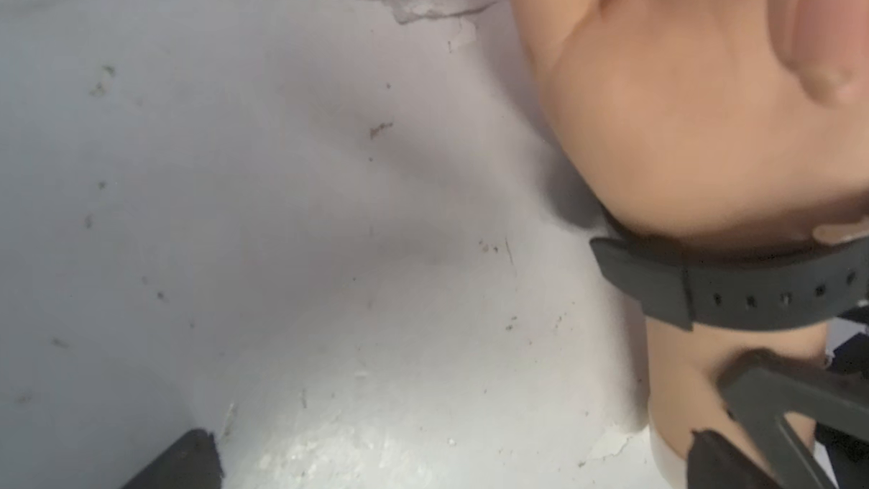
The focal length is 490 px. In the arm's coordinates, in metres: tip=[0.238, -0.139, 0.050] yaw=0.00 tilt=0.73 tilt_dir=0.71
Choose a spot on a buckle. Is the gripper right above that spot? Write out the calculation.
Buckle: at (854, 231)
Spot straight below the gripper: (383, 393)
Error right in the image: about 0.081 m
Error up in the image: about 0.040 m
Image right, in the arm's axes = (cos(yaw), sin(yaw)) = (cos(0.00), sin(0.00)) = (1.000, 0.000)
Image up, in the arm's axes = (-sin(yaw), cos(yaw)) = (0.000, 1.000)
Move = error right * image right + error up * image up = 0.081 * (1.000, 0.000) + 0.040 * (0.000, 1.000) = (0.081, 0.040) m
Target = tip + move = (0.238, -0.139) + (0.081, 0.040) = (0.319, -0.099) m
Distance to move = sqrt(0.081^2 + 0.040^2) = 0.090 m
Lined up (within 0.02 m)? 0.090 >= 0.02, so no
